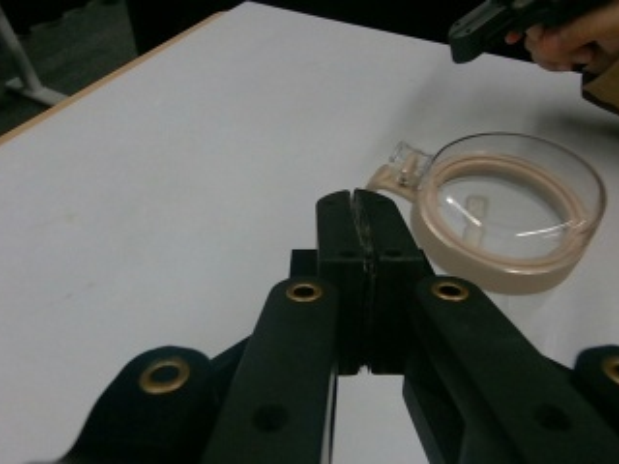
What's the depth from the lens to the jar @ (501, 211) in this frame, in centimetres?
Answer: Around 21.7 cm.
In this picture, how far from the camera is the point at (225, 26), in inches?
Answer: Looks like 21.5 in.
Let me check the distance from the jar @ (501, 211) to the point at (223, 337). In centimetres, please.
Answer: Around 17.2 cm, point to point.
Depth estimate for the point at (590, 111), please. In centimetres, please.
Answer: It's about 42.2 cm away.
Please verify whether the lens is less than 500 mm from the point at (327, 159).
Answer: yes
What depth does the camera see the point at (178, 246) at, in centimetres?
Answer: Approximately 29.7 cm.
